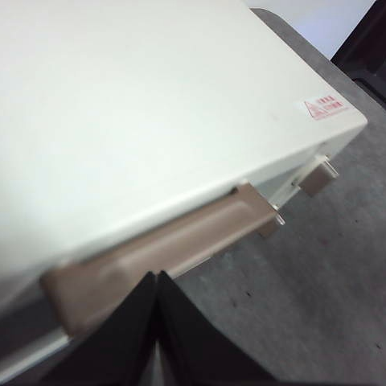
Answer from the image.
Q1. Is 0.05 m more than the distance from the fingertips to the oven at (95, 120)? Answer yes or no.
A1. No

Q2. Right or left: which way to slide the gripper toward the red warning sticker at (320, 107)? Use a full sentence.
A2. To reach the red warning sticker at (320, 107), the hand has to go right.

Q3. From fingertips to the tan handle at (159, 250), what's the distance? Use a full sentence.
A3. The separation between the fingertips and the tan handle at (159, 250) measures 0.050 m.

